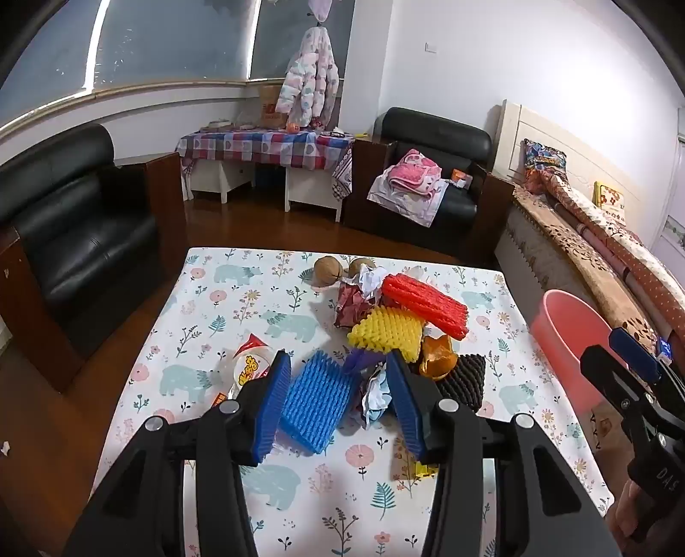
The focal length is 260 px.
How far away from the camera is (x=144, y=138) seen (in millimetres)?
1130

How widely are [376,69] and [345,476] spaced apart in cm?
214.0

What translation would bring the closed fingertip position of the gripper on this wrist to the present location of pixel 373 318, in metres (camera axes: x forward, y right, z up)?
(0.100, 0.029, 0.010)

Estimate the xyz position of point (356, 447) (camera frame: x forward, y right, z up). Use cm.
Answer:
(18.9, 1.3, -12.9)

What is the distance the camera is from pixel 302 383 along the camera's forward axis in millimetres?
207

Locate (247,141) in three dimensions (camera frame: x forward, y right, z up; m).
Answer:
(1.382, -0.573, 0.921)

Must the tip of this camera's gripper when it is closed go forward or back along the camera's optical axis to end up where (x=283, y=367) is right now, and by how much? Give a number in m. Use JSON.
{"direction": "back", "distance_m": 0.022}

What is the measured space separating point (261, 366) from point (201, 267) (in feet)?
0.673

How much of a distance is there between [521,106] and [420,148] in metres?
0.909

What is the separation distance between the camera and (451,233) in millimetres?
1352

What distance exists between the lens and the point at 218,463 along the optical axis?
0.167 ft

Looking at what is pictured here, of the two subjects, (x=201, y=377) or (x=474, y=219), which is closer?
(x=201, y=377)

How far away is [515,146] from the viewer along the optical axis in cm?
137.8

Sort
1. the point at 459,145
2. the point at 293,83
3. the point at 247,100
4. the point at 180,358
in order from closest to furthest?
the point at 180,358 → the point at 293,83 → the point at 459,145 → the point at 247,100

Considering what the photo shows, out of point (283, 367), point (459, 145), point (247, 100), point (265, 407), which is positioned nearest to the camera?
point (265, 407)

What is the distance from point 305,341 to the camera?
27.2cm

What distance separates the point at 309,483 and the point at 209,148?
1.904 metres

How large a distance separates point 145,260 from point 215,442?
1065mm

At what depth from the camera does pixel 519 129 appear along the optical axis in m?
1.298

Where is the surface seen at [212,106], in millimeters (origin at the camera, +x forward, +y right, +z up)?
(1569, -1029, 1479)

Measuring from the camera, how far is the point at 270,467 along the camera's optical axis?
0.546ft

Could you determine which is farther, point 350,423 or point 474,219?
point 474,219

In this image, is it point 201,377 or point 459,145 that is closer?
point 201,377

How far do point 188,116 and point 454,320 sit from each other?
214.2 centimetres

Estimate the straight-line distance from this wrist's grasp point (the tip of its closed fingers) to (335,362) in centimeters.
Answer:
11.4

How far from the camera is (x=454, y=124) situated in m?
1.475

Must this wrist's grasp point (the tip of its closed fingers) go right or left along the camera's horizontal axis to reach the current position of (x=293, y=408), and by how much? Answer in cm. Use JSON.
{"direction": "left", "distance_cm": 3.5}
